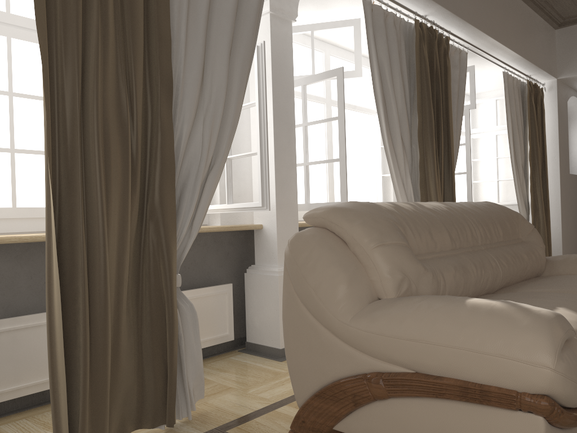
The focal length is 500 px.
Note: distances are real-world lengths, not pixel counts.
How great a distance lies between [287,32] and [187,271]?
5.27 feet

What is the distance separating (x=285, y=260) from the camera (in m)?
2.00

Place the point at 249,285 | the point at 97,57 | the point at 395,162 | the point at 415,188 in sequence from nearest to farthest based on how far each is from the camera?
the point at 97,57 → the point at 249,285 → the point at 395,162 → the point at 415,188

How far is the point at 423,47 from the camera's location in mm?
3515

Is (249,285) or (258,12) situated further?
(249,285)

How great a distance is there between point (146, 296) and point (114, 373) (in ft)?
1.00

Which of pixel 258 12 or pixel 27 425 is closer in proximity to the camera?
pixel 27 425

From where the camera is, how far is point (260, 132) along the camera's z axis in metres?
2.68

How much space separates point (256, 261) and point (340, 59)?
2.16 m

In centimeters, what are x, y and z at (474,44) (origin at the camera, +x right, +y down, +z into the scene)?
(164, -151, 439)

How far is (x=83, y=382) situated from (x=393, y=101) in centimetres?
254

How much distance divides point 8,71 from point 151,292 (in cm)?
134

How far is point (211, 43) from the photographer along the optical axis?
2.28m

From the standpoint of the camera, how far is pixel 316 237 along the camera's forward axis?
1.94 metres

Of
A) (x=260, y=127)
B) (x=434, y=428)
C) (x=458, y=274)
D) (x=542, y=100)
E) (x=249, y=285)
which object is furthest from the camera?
(x=542, y=100)

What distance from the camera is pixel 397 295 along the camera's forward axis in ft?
5.85

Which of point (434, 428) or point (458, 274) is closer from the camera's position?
point (434, 428)

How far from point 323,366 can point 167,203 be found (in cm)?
86

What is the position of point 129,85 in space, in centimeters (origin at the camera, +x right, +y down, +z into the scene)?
(-60, -49, 188)

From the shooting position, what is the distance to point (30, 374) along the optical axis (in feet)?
7.30

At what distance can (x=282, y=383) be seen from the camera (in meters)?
2.54

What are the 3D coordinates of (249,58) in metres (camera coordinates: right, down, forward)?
(-0.19, -0.75, 2.39)

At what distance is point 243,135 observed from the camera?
11.0 ft
